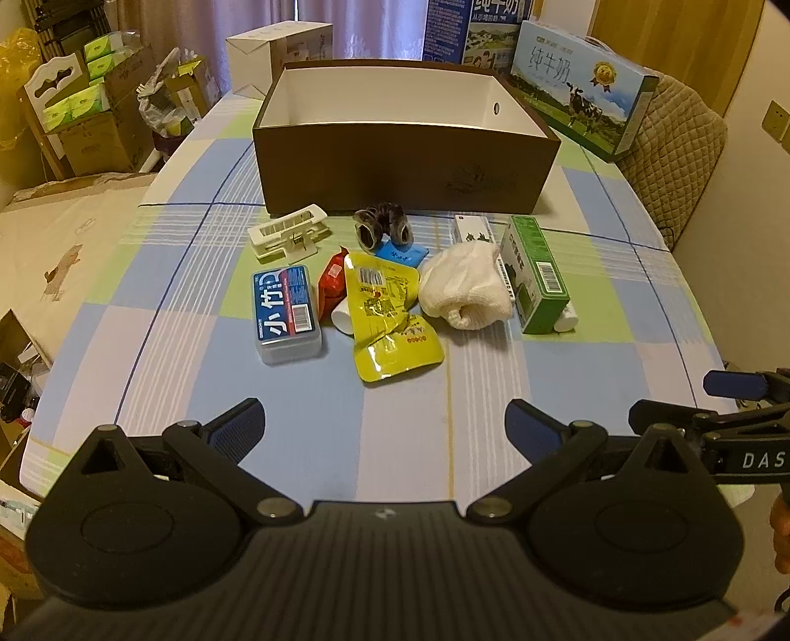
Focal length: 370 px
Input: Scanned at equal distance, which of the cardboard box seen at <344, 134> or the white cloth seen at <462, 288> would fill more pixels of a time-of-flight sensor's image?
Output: the cardboard box
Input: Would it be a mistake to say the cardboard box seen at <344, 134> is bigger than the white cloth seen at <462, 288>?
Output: no
